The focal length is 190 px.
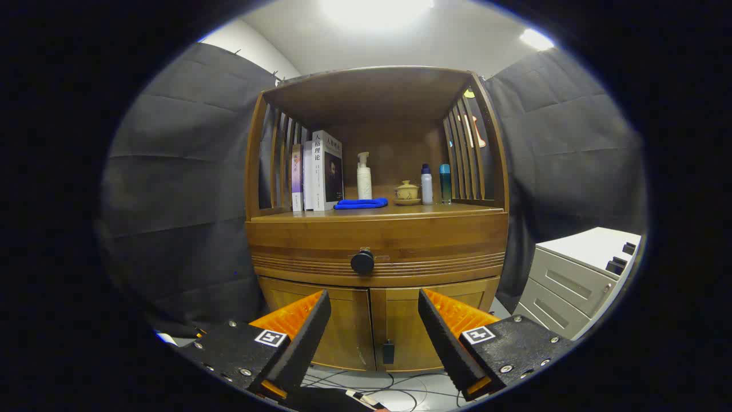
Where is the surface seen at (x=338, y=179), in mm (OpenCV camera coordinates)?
(-105, -130, 613)

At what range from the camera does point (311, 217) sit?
33.7 cm

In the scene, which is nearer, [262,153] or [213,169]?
[213,169]

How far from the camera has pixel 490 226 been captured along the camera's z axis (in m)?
0.28

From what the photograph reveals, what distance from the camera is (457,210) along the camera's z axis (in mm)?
310

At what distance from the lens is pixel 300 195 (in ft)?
1.75

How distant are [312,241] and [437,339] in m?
0.29

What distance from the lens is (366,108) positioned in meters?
0.52

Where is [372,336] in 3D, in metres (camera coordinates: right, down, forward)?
(0.004, 0.328, 0.345)

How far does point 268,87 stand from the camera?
97.6cm

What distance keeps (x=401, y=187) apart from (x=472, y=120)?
30.2 cm

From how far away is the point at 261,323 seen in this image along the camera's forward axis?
0.08 metres

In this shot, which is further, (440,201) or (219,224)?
(219,224)

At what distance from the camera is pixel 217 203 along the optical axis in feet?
2.37

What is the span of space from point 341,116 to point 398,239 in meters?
0.53

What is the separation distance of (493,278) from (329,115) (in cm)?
71.0

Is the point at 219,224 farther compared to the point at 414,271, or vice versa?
the point at 219,224

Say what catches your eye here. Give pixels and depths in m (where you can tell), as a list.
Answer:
- countertop (440, 210): 0.331 m
- blue cloth (361, 203): 0.522 m
- round black knob (362, 262): 0.284 m
- grey filing cabinet (577, 274)
- small lidded cup (407, 192): 0.536 m
- white pump bottle (364, 177): 0.567 m
